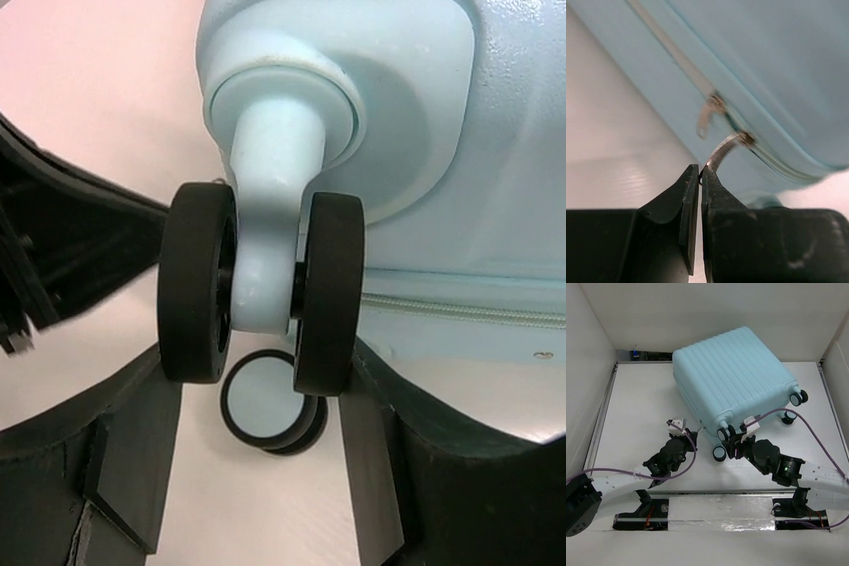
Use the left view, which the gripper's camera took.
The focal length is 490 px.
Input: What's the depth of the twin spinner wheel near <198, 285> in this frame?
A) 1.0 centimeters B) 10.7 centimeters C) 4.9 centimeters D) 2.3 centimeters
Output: B
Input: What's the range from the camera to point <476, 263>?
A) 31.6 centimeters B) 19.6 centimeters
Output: B
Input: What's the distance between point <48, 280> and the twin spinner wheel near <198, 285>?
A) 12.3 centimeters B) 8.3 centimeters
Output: A
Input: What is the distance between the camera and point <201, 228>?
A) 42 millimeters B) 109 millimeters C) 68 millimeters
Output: B
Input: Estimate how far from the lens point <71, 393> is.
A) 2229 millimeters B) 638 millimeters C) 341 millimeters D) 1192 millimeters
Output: C
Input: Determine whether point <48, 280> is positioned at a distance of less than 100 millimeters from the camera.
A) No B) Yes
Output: A
